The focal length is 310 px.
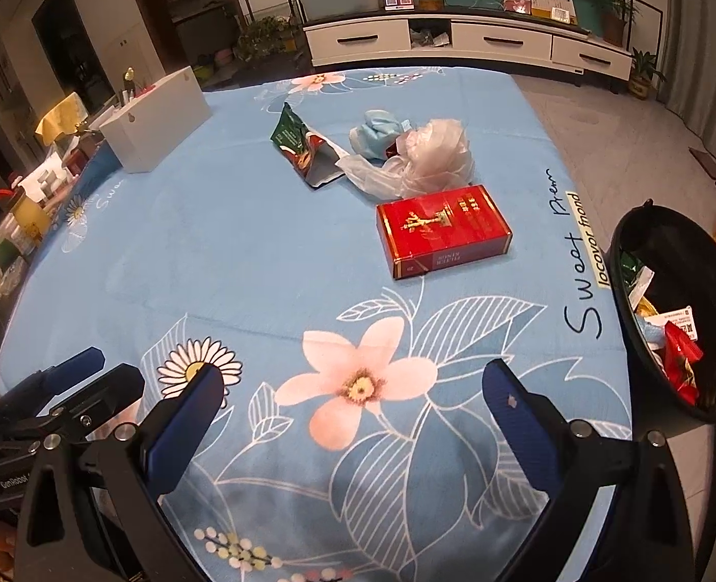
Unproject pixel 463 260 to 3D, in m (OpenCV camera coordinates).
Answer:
(0.075, -0.021, 0.213)

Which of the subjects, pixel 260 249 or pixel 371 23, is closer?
pixel 260 249

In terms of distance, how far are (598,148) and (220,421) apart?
4.791ft

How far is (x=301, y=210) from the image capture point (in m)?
0.28

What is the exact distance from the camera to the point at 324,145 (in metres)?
0.27

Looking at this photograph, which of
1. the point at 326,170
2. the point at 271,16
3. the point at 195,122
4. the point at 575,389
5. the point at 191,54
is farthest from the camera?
the point at 191,54

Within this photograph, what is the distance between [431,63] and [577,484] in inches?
78.25

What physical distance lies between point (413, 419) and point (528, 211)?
19.1 centimetres

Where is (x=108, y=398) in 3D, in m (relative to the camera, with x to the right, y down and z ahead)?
(-0.107, 0.048, 0.098)

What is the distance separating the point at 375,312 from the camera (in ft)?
0.68

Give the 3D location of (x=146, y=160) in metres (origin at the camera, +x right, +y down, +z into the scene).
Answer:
(-0.351, -0.211, 0.399)

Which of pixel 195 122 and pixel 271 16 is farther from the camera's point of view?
pixel 271 16

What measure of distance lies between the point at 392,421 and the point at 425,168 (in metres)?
0.18

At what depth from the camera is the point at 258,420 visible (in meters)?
0.18

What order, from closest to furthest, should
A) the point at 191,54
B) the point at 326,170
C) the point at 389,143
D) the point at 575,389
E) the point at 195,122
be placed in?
1. the point at 575,389
2. the point at 389,143
3. the point at 326,170
4. the point at 195,122
5. the point at 191,54

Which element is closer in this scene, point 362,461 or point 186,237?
point 362,461

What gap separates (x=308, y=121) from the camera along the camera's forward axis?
15.15 inches

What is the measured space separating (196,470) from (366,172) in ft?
0.86

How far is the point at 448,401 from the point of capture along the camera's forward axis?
6.61 inches

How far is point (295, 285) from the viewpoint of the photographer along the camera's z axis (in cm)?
23.2

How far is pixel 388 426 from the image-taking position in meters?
0.17

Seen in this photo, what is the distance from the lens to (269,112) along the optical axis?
43.1 cm

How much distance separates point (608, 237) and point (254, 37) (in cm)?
213.8
